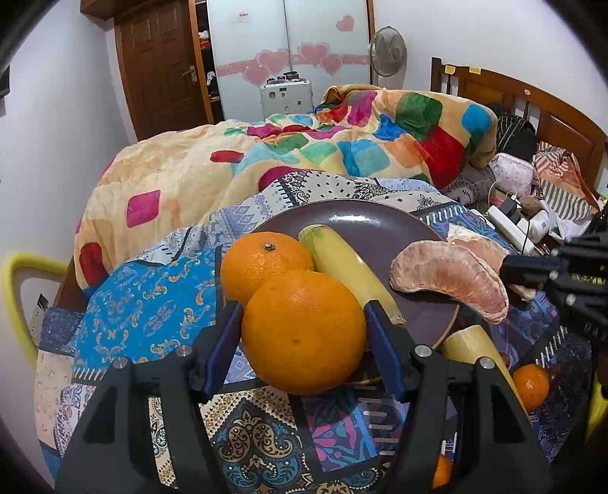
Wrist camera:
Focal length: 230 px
quick q: pixel 499,221 under 0.21 m from the cam?
[a] Yes [b] No
Answer:
[b] No
Give me the range from the camera to pixel 334,179.
[a] 0.107 m [b] 0.207 m [c] 0.399 m
Answer:
[c] 0.399 m
What is the direct line distance between pixel 427,64 and pixel 494,205?
[a] 1.323 m [b] 3.637 m [c] 2.194 m
Answer:
[a] 1.323 m
Kindly provide the distance between pixel 493,202 and pixel 432,261.
[a] 0.708 m [b] 1.490 m [c] 6.589 m [d] 3.133 m
Answer:
[a] 0.708 m
Now determine: pixel 427,64 or pixel 432,261, which is farther from the camera?
[a] pixel 432,261 [b] pixel 427,64
Answer:
[b] pixel 427,64
depth check: pixel 139,219 vs pixel 494,205, which is farther
[a] pixel 139,219 [b] pixel 494,205
Answer:
[b] pixel 494,205
